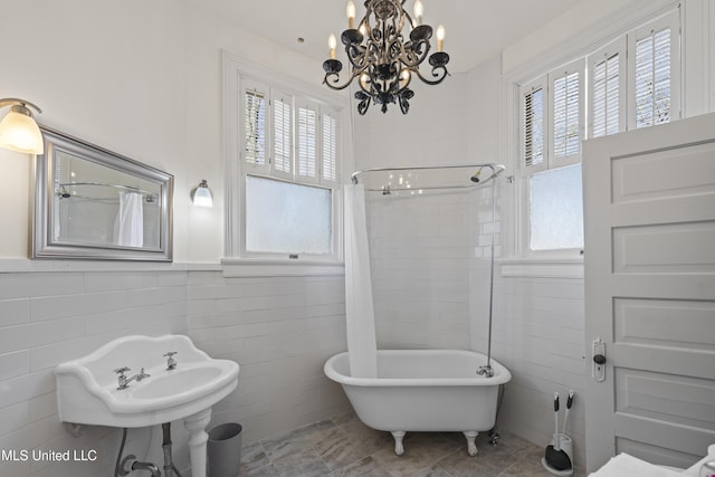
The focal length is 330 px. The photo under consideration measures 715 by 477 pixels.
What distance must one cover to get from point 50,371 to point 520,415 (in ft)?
9.11

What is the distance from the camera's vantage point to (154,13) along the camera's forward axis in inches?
77.0

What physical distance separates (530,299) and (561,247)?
0.43m

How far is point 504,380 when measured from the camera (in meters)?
2.10

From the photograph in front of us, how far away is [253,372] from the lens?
2.36 meters

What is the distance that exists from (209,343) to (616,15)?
3.28m

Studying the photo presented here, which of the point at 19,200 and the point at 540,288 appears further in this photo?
the point at 540,288

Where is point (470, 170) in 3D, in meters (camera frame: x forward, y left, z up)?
(2.67, -0.91, 0.55)

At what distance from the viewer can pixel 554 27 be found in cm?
233

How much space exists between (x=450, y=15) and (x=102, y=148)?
2.25 meters

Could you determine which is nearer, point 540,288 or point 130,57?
point 130,57

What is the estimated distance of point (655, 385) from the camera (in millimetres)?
1554

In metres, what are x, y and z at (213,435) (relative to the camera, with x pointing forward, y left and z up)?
(2.12, 0.92, -1.25)

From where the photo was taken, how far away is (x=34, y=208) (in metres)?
1.28

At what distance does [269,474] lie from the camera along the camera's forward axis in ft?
6.63

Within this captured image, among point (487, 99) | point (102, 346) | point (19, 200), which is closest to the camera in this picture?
point (19, 200)

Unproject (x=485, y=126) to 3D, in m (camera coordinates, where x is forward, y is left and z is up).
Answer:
(2.77, -1.07, 0.93)

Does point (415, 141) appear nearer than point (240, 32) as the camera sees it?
No

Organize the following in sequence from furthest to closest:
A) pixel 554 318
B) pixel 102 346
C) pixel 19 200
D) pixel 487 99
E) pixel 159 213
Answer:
pixel 487 99, pixel 554 318, pixel 159 213, pixel 102 346, pixel 19 200

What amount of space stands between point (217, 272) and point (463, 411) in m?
1.85

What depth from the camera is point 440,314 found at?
278 cm

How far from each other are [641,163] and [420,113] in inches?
69.9

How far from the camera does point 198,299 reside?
217 cm
